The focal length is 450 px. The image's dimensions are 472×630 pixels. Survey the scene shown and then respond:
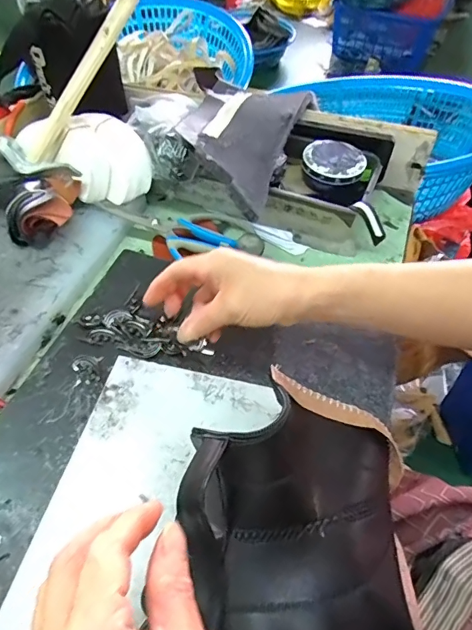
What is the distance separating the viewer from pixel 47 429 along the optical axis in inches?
14.19

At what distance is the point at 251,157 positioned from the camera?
499 millimetres

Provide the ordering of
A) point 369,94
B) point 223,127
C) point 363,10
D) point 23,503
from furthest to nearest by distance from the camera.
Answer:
1. point 363,10
2. point 369,94
3. point 223,127
4. point 23,503

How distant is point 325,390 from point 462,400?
930mm

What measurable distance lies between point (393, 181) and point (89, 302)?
43.5 cm

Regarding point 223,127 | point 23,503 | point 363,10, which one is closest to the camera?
point 23,503

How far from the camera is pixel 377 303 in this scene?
337mm

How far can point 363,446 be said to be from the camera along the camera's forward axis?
338 mm

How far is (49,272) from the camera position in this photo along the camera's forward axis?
46.8 cm

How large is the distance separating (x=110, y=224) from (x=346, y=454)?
0.363 metres

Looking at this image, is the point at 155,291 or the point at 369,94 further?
the point at 369,94

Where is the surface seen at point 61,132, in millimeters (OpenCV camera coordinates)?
(-211, -220, 537)

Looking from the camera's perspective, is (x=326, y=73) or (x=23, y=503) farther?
(x=326, y=73)

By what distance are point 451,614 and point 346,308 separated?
22.6 cm

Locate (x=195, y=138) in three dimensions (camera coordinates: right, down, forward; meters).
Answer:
(-0.045, -0.197, 0.503)

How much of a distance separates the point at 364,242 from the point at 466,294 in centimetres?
21.9

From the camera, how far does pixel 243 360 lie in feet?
1.341

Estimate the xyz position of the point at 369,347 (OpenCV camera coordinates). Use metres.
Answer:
(0.122, 0.030, 0.417)

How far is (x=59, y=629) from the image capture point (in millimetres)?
160

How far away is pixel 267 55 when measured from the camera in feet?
8.089

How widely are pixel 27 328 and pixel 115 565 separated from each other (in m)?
0.305

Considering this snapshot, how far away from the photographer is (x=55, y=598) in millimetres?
173

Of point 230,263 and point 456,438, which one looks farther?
point 456,438
